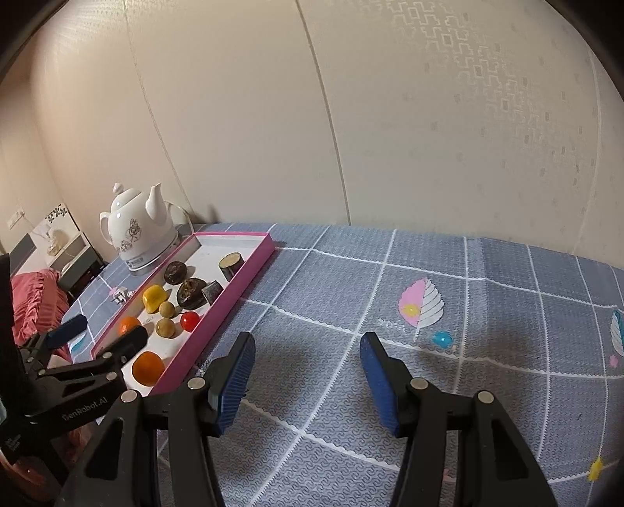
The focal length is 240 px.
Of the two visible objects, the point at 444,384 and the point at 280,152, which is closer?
the point at 444,384

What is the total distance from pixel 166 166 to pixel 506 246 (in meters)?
0.686

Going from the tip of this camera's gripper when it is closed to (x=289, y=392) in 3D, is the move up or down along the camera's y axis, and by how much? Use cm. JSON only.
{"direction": "down", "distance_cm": 7.1}

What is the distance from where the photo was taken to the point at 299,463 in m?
0.144

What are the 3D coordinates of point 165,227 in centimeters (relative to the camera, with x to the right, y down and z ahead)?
(-30.3, -9.4, 44.6)

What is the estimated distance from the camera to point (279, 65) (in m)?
0.237

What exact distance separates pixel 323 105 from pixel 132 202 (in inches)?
15.95

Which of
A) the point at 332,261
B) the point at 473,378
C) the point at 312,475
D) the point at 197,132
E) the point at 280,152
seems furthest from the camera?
the point at 197,132

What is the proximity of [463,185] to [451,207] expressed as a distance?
39 mm

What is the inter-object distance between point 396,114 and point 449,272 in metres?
0.203

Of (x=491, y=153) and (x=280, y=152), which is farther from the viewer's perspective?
(x=280, y=152)

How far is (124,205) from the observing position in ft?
1.226

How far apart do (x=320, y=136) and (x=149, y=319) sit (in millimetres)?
373

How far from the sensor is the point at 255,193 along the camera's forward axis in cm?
42.1

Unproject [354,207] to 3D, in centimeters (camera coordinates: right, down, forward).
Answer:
(7.3, -9.8, 35.5)

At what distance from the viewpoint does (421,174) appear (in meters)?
0.271

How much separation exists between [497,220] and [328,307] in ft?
0.867

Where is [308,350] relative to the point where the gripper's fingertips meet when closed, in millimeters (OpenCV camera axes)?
(0, 40, 95)

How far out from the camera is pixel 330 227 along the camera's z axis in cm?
37.5

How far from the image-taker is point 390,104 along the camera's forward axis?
8.91 inches

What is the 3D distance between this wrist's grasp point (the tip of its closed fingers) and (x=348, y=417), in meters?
0.095

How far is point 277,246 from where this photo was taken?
37.0cm

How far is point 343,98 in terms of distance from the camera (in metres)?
0.245

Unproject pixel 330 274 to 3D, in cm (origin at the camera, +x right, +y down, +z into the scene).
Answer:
(2.9, 0.3, 29.7)

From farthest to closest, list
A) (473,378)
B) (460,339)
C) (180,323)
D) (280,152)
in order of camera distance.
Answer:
(280,152), (180,323), (460,339), (473,378)

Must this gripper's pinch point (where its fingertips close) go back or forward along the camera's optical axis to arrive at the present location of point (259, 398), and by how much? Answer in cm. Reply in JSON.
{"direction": "forward", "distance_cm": 6.5}

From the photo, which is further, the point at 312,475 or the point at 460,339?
the point at 460,339
